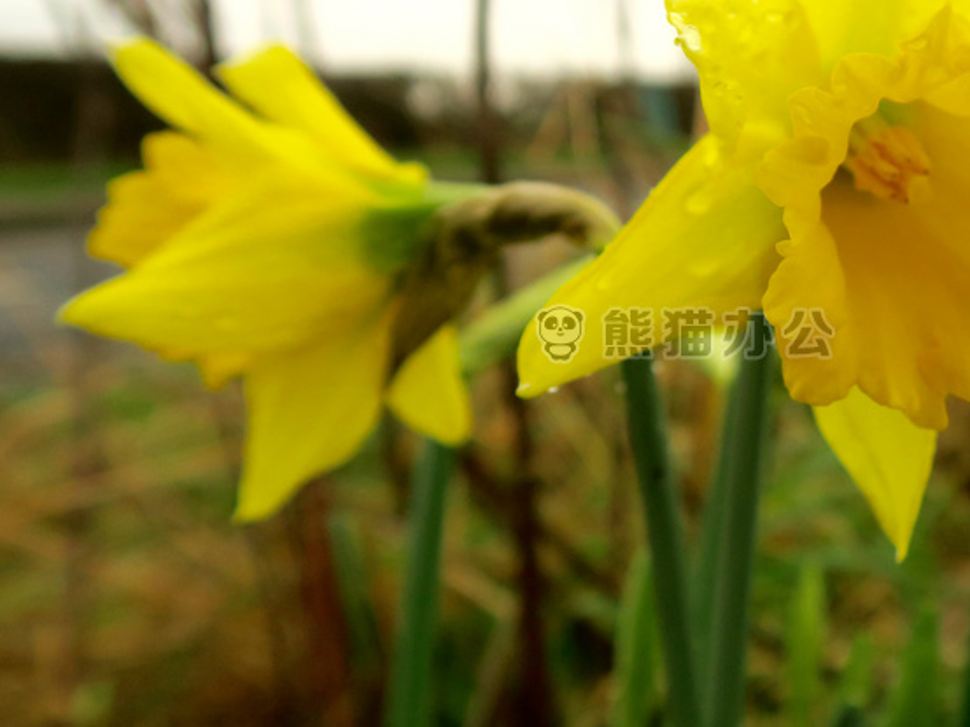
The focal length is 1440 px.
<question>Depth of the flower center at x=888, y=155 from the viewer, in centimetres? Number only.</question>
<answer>17.0</answer>
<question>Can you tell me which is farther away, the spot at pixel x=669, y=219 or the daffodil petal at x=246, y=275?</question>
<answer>daffodil petal at x=246, y=275</answer>
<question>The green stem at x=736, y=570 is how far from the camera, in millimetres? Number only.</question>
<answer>159</answer>
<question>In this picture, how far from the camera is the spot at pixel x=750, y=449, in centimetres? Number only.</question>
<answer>15.8</answer>
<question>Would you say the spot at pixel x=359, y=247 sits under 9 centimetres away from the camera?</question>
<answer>No</answer>
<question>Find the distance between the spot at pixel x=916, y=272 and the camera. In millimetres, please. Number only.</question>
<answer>172</answer>
